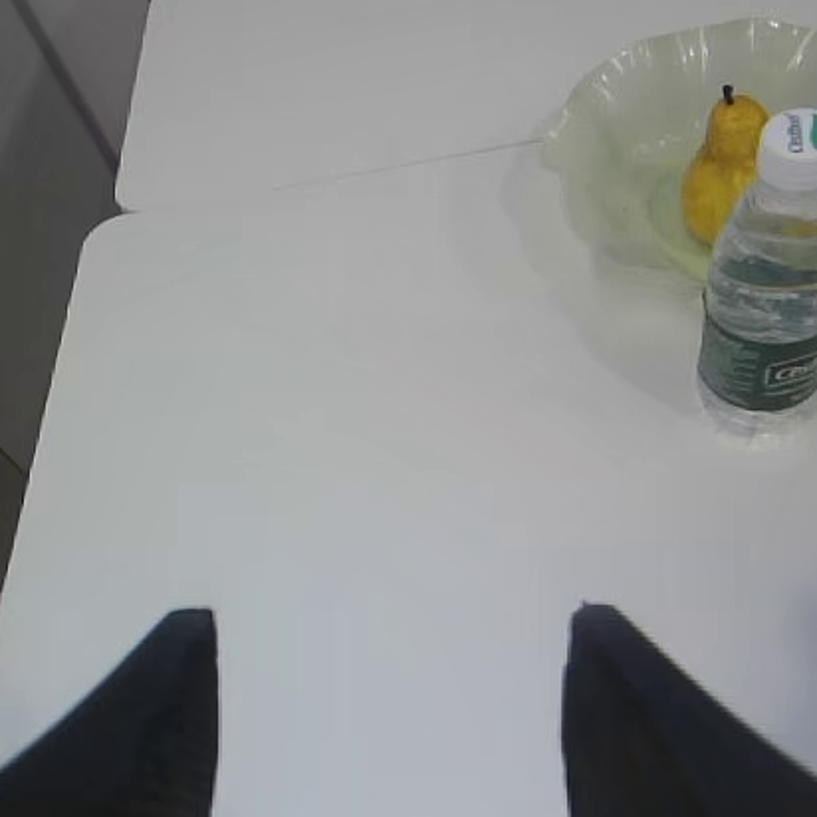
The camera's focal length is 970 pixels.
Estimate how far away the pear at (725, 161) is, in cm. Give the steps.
Actual size ≈ 8.1 cm
Edges: (694, 237), (751, 100)
Apparent size = √((751 − 694)² + (237 − 100)²) = 148 px
Distance = focal length × actual size ÷ apparent size = 970 × 8.1 ÷ 148 = 53.1 cm
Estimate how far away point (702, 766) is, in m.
0.082
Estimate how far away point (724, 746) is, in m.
0.085
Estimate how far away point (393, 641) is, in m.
0.490
